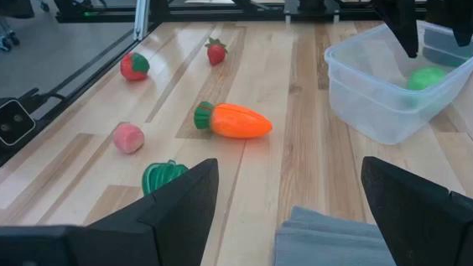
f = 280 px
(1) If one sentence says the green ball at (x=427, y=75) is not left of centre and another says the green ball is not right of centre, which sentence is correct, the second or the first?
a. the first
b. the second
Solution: a.
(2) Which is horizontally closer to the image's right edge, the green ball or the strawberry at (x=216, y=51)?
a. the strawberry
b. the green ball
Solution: b.
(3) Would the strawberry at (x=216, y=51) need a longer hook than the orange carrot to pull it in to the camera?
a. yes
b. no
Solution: a.
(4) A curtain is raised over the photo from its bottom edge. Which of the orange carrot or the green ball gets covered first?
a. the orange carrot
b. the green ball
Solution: a.
